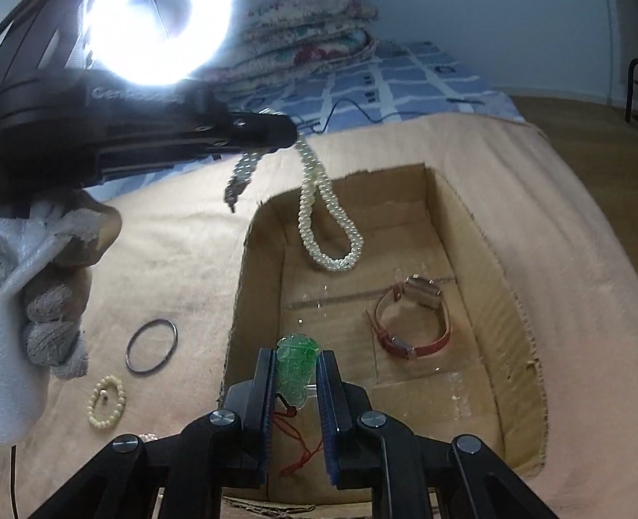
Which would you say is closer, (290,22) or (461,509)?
(461,509)

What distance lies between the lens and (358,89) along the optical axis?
2.407ft

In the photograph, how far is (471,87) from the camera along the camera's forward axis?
604 millimetres

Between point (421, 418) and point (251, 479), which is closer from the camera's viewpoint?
point (251, 479)

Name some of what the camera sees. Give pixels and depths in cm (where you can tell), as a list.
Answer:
- green jade pendant (297, 370): 11.7 cm
- red-strap watch (413, 324): 23.1 cm
- black ring bangle (151, 345)
- pearl necklace (330, 236)
- tan cloth (166, 246): 41.6 cm
- bright ring light (161, 15)

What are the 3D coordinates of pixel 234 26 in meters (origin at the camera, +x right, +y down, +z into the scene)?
(-0.262, -0.789, 0.827)

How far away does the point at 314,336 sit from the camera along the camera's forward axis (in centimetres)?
24.7

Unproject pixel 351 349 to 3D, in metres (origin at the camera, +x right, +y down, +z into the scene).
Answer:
(0.025, 0.067, 0.231)

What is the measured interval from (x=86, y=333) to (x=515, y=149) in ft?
2.127

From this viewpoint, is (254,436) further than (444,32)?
No

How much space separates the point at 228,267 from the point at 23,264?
265 mm

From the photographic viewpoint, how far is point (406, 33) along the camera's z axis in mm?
1170

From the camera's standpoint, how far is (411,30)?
115.6 centimetres

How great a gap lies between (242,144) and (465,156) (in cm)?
33.9

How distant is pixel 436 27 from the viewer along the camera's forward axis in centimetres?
112.0

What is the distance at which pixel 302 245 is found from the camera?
0.324 metres

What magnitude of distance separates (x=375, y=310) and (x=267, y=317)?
0.085 meters

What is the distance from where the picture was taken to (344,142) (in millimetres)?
478
